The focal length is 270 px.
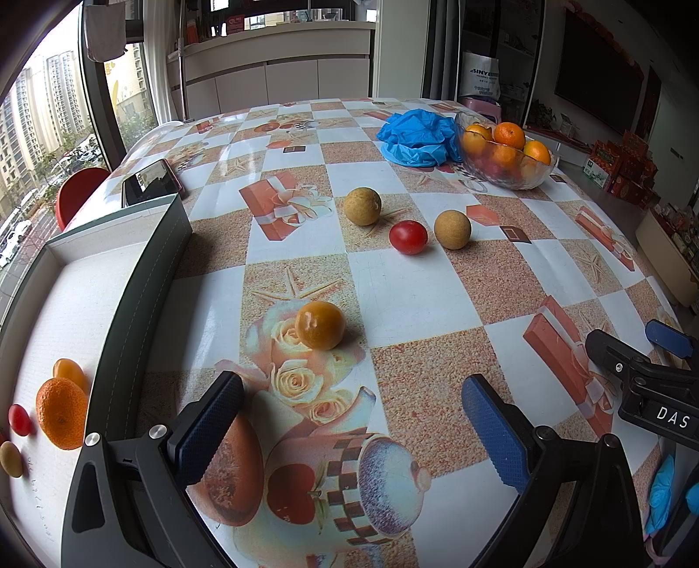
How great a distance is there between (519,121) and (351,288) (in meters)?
2.447

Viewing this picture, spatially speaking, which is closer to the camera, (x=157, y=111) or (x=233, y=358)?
(x=233, y=358)

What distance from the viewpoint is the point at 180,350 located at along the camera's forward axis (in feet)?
0.395

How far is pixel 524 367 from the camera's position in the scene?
0.118 meters

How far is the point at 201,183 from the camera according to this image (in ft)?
0.761

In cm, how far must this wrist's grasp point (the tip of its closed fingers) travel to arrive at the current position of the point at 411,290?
5.4

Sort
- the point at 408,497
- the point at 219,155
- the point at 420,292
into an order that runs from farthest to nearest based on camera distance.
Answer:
the point at 219,155
the point at 420,292
the point at 408,497

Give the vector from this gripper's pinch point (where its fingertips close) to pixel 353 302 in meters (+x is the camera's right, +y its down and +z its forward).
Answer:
(0.001, -0.033, 0.012)

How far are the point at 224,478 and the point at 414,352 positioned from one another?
105 millimetres

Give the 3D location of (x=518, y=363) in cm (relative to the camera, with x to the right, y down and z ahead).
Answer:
(8.7, 3.4, 11.9)

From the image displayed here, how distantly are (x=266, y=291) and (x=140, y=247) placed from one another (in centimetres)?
13.4

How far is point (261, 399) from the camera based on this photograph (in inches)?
4.29

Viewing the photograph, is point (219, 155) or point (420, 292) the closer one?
point (420, 292)

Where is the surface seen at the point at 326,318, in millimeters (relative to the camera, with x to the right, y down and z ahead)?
(-11, 9, 115)

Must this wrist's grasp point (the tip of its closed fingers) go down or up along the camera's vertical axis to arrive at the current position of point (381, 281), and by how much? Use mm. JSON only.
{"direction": "up", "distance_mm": 44}

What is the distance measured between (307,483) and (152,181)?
33.6cm

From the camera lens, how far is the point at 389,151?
0.823 feet

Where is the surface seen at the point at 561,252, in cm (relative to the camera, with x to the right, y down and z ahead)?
(17.9, -4.0, 17.7)

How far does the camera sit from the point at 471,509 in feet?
0.256

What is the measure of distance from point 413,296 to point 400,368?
0.142ft

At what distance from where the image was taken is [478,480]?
0.086 m

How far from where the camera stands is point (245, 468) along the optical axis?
0.294ft

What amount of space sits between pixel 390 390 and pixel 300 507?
65mm

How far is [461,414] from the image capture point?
0.105 m

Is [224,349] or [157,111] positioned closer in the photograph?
[224,349]

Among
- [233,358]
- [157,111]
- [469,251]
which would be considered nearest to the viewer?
[233,358]

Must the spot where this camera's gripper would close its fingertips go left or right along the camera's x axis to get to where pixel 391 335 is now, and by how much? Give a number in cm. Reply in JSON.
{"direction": "right", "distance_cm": 1.9}
